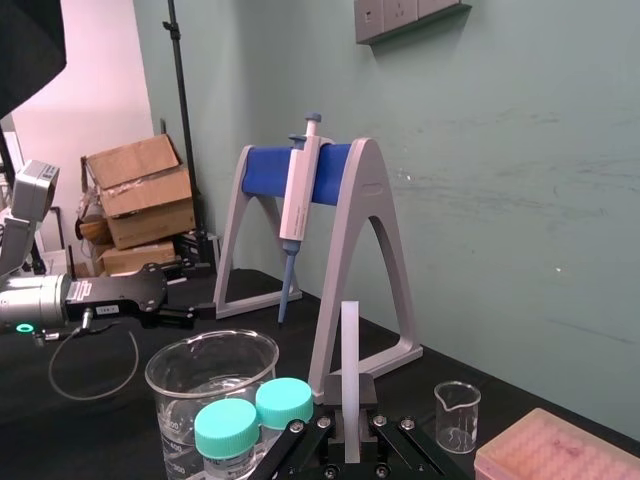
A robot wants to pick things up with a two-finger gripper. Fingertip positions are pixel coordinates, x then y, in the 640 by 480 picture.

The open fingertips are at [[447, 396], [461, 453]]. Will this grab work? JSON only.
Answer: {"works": true}

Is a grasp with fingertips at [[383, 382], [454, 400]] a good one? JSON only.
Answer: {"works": false, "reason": "finger_hits_object"}

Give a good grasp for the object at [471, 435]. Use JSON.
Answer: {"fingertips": [[421, 416], [491, 428]]}

